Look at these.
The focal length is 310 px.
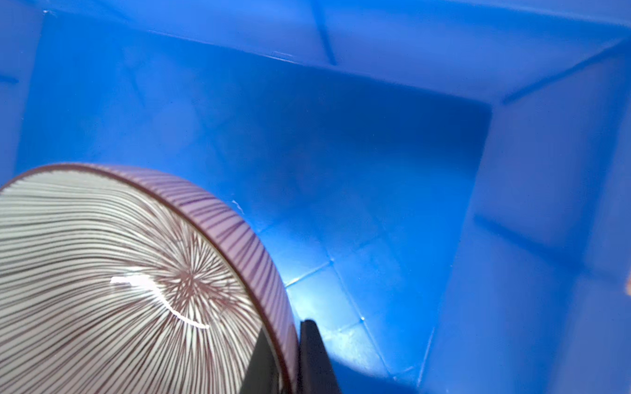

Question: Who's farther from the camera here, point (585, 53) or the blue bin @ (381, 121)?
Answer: The blue bin @ (381, 121).

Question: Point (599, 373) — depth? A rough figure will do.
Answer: About 10 cm.

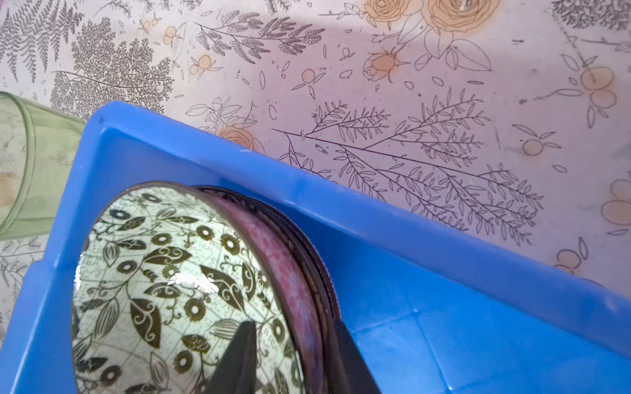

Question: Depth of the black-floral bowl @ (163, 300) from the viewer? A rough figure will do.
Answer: About 15 cm.

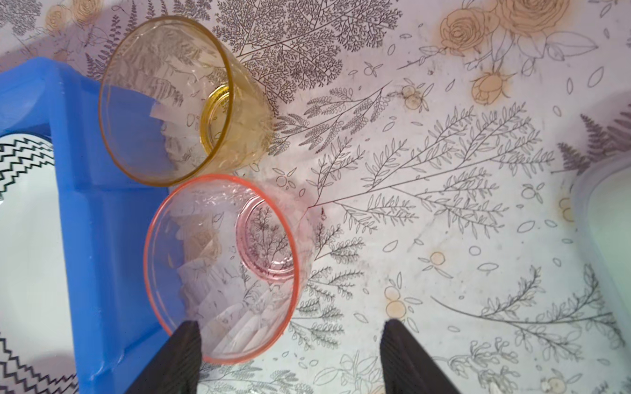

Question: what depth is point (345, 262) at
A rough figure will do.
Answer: About 23 cm.

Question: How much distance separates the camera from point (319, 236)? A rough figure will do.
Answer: About 23 cm.

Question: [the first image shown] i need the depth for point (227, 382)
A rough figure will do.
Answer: About 12 cm.

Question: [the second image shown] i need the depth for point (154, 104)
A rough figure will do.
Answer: About 25 cm.

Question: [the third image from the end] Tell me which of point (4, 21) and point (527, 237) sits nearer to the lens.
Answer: Point (527, 237).

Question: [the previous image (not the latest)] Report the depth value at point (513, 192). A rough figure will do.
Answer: About 17 cm.

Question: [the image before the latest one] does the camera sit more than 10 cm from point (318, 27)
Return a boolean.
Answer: True

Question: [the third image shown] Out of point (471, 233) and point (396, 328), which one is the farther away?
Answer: Point (471, 233).

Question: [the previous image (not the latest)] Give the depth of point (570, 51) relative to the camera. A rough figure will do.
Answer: About 17 cm.

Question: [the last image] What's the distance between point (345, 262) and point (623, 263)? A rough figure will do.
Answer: About 14 cm.

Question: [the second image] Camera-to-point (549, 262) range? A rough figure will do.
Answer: About 17 cm.

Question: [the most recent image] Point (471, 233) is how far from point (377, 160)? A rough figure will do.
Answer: About 7 cm.

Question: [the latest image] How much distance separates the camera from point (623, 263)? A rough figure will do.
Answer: About 17 cm.

